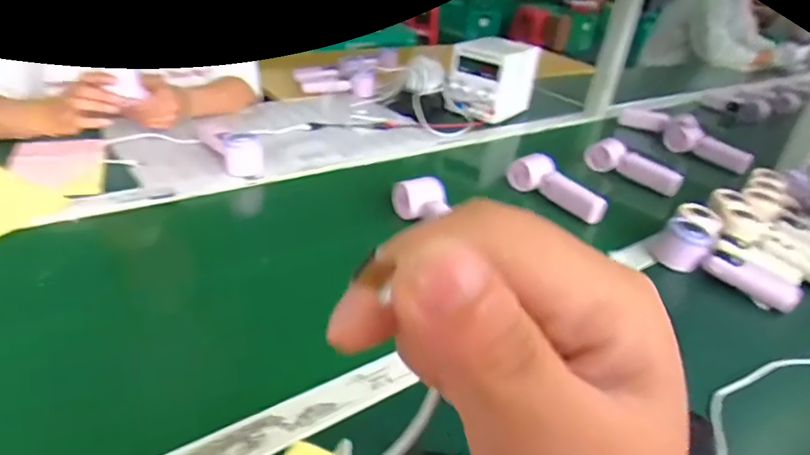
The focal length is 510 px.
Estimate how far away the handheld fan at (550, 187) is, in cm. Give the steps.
Opposite edges: (510, 164), (607, 210)
True span: about 17.5 cm
Apparent span = sqrt((607 - 510)^2 + (210 - 164)^2) = 107 px
Distance = focal length * true span / apparent span = 510 * 17.5 / 107 = 83.4 cm
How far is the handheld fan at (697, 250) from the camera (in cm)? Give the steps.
Opposite edges: (658, 233), (798, 304)
True span: about 21.1 cm
Apparent span = sqrt((798 - 658)^2 + (304 - 233)^2) = 157 px
Distance = focal length * true span / apparent span = 510 * 21.1 / 157 = 68.5 cm
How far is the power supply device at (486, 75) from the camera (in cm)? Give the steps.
Opposite edges: (449, 72), (533, 90)
True span: about 20.1 cm
Apparent span = sqrt((533 - 449)^2 + (90 - 72)^2) = 86 px
Distance = focal length * true span / apparent span = 510 * 20.1 / 86 = 119.2 cm
